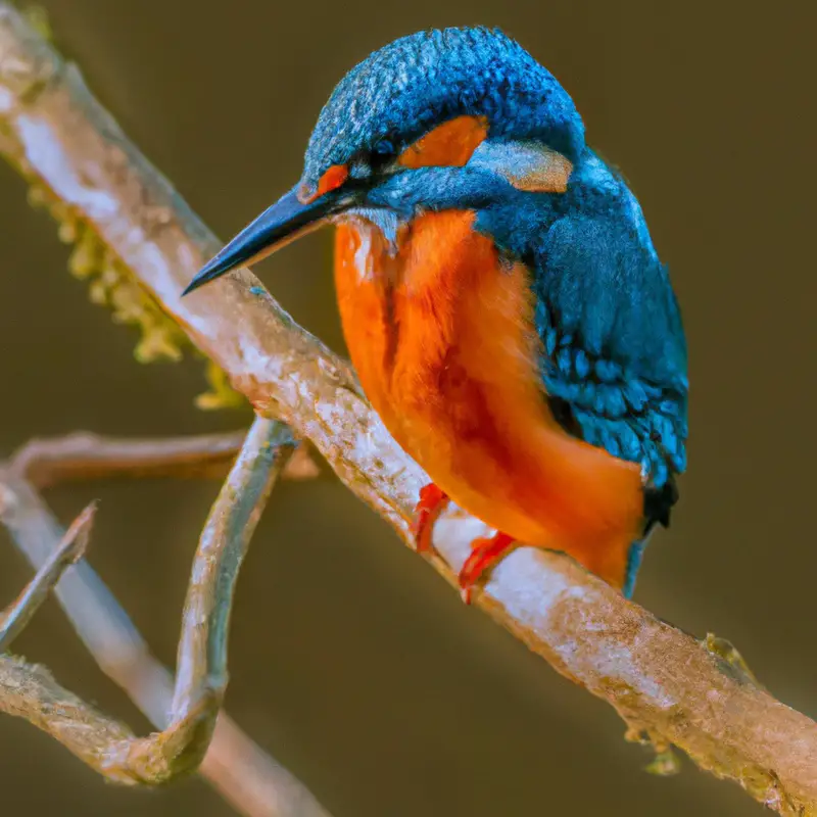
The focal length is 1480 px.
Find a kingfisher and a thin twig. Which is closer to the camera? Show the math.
Kingfisher: at (495, 297), depth ~ 24.9 cm
Thin twig: at (212, 605), depth ~ 29.3 cm
Compare the depths: 24.9 < 29.3
Answer: kingfisher
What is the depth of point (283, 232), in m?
0.245
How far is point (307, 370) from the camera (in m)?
0.307
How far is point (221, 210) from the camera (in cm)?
35.7
